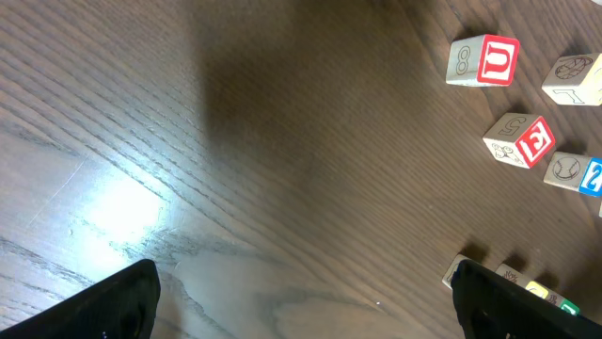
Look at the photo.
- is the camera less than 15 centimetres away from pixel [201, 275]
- no
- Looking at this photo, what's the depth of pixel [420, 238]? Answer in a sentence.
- It's roughly 25.9 centimetres from the lens.
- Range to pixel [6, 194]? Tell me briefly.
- Roughly 17.2 centimetres.
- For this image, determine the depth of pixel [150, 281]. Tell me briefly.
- About 9.2 centimetres from the camera.
